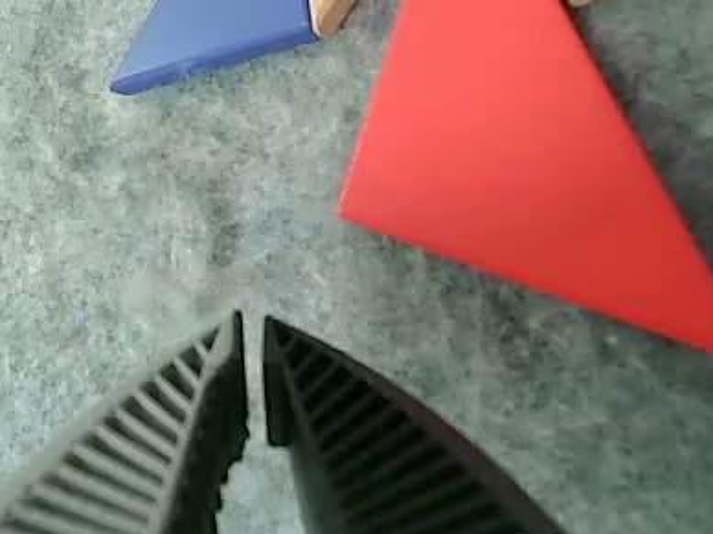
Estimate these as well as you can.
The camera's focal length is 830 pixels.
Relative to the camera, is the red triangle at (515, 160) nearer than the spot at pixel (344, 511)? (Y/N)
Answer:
N
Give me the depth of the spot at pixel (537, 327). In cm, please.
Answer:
12.7
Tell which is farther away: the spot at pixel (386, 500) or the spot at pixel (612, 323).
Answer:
spot at pixel (612, 323)
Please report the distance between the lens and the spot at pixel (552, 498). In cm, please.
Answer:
12.7
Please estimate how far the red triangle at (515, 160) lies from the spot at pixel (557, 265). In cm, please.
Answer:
1.6
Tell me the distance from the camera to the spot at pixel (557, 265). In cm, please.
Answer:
11.7
